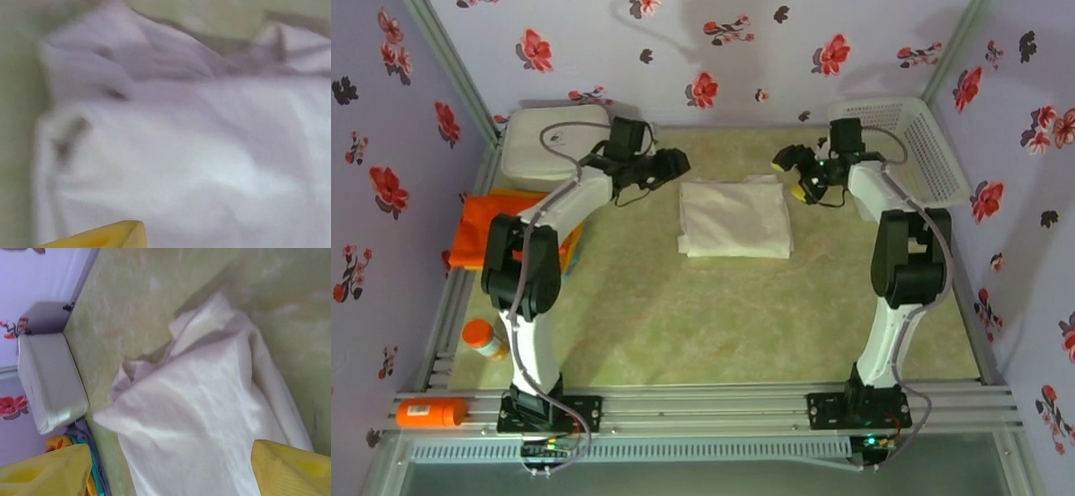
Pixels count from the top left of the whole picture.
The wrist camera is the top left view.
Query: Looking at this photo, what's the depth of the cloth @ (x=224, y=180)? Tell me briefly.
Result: The depth is 234 mm.
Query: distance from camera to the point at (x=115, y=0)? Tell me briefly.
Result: It's roughly 237 mm from the lens.
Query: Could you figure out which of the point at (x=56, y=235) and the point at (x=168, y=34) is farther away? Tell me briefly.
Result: the point at (x=168, y=34)
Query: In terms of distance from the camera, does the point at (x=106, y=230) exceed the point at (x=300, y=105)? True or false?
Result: False.
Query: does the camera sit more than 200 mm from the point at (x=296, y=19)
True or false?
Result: True.
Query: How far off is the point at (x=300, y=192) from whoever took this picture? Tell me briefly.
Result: Approximately 281 mm.
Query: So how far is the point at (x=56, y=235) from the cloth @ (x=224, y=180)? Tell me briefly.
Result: Roughly 88 mm.
